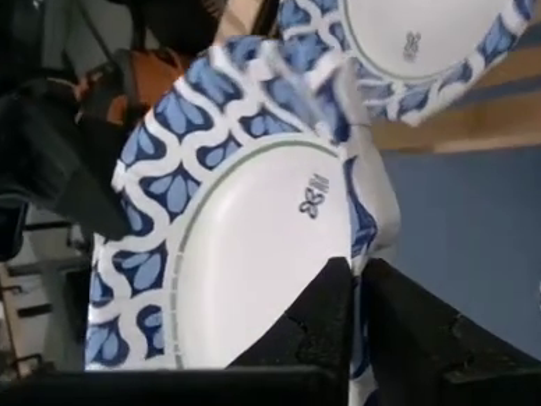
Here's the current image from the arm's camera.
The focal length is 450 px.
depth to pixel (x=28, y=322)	387 centimetres
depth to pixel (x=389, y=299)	8 centimetres
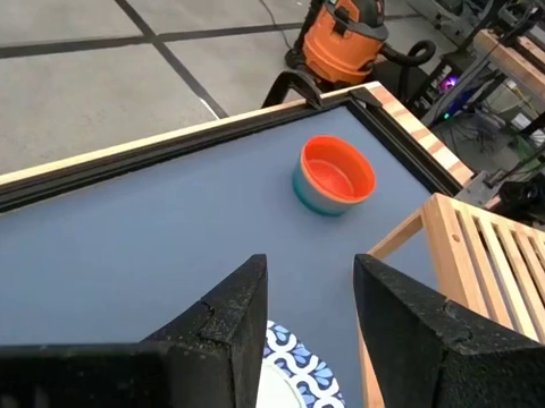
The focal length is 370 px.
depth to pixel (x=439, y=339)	6 centimetres
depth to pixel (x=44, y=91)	161 centimetres
